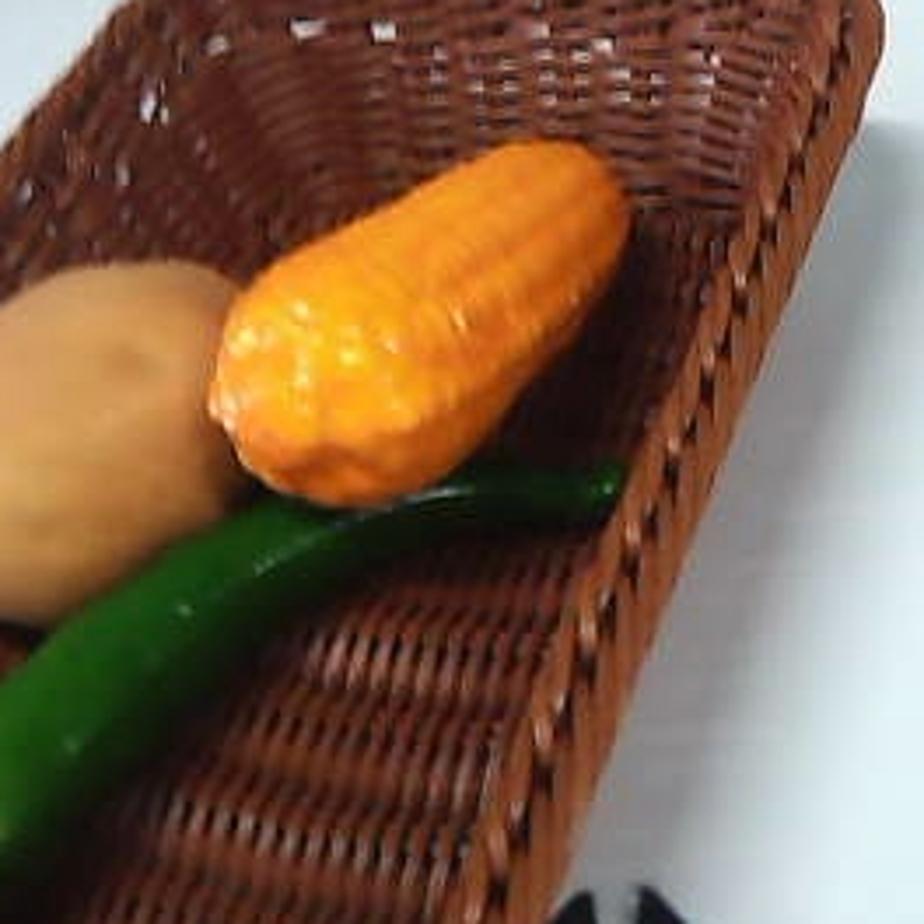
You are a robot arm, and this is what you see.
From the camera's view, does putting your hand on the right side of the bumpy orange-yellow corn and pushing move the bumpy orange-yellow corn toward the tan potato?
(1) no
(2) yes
2
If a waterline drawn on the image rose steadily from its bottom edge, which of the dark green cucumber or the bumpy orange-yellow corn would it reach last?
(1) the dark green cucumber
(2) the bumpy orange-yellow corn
2
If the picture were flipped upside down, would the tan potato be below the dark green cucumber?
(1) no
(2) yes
2
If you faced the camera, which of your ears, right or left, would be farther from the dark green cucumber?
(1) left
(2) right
1
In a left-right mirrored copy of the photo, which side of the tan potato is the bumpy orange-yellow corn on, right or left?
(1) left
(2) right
1
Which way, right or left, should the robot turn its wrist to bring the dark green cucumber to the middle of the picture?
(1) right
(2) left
2
